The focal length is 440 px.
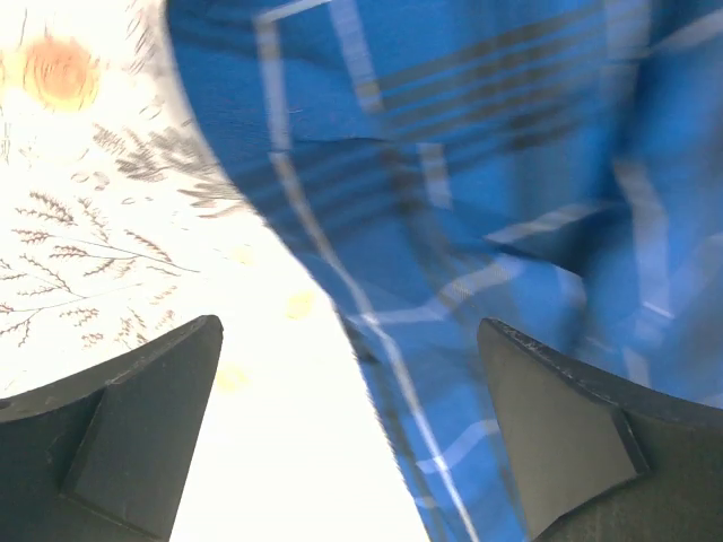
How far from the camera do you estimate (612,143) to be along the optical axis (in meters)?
0.224

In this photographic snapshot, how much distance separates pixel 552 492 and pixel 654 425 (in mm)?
41

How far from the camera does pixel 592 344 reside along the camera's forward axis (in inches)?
9.39

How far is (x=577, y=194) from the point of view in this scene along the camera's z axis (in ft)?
0.769

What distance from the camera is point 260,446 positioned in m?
0.262

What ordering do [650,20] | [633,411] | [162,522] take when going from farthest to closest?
[650,20], [162,522], [633,411]

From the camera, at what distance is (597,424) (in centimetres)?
7.8

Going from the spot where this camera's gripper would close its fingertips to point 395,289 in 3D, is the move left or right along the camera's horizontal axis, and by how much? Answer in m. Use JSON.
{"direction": "right", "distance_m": 0.024}

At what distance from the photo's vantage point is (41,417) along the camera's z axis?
2.62 inches

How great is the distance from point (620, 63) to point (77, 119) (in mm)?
252

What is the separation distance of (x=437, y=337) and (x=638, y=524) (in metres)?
0.171

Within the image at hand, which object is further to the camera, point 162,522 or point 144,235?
point 144,235

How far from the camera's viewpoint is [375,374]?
25.3cm

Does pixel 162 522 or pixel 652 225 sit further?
pixel 652 225

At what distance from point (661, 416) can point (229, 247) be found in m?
0.187

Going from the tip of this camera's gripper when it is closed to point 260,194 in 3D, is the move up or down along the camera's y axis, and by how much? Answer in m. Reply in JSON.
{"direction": "up", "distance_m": 0.056}

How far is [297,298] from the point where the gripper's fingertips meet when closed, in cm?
8.8

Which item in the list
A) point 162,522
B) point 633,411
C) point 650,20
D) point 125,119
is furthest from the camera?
point 650,20

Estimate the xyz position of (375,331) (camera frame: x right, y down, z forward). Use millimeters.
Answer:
(12, 30, 239)

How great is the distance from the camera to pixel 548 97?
21.6 centimetres

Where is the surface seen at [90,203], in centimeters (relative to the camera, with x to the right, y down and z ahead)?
(-11.8, -3.2, 19.7)

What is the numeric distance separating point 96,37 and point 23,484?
178 mm

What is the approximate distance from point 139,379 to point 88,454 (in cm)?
2.0

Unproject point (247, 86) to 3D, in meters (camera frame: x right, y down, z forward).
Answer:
(-0.046, -0.082, 0.192)

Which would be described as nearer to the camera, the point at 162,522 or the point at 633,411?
the point at 633,411

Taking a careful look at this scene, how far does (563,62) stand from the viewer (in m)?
0.212

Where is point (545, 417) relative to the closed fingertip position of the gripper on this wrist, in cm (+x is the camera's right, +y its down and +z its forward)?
(4.5, 1.4, -5.0)
